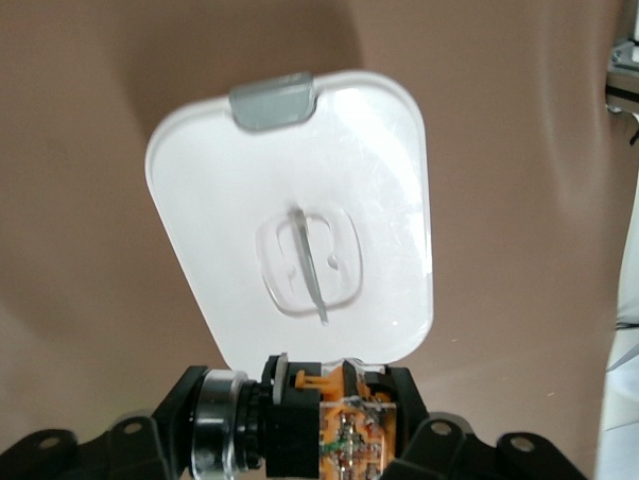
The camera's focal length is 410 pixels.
<question>How far back from the lens is pixel (78, 102)?
[a] 36.3 inches
[b] 17.3 inches
[c] 8.2 inches</question>
<answer>[b] 17.3 inches</answer>
<question>Estimate the camera's range to the switch located at (337, 428).
[a] 4.9 inches
[b] 6.8 inches</question>
<answer>[a] 4.9 inches</answer>
<question>Could you tell me how far apart the switch located at (337, 428) and pixel (78, 102) really are?
[a] 8.7 inches
[b] 18.1 inches</question>
<answer>[b] 18.1 inches</answer>
